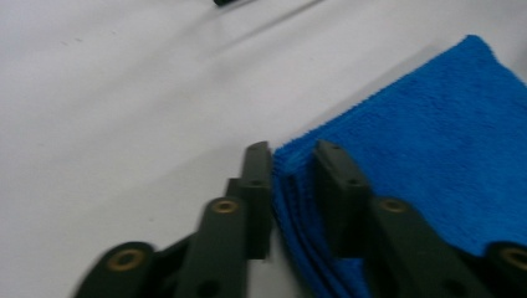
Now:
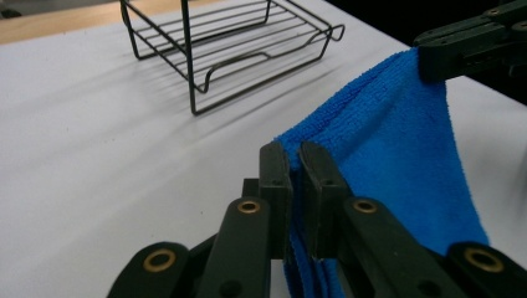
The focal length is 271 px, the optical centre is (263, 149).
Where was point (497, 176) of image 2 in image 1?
out of view
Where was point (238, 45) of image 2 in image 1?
out of view
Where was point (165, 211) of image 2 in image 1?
[172, 174]
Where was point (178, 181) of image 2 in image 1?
[192, 121]
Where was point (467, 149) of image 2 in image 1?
out of view
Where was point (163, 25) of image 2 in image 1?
out of view
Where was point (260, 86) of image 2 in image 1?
out of view
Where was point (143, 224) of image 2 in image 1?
[135, 195]
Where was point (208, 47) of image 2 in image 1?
out of view
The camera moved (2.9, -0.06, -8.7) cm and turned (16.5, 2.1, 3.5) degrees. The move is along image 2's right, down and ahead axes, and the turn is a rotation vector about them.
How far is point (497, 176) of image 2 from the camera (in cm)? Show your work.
Match in image 1: out of view, so can't triangulate
Estimated depth ≈ 26.2 cm
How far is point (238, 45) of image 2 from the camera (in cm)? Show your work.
Match in image 1: out of view, so can't triangulate
Estimated depth ≈ 34.4 cm
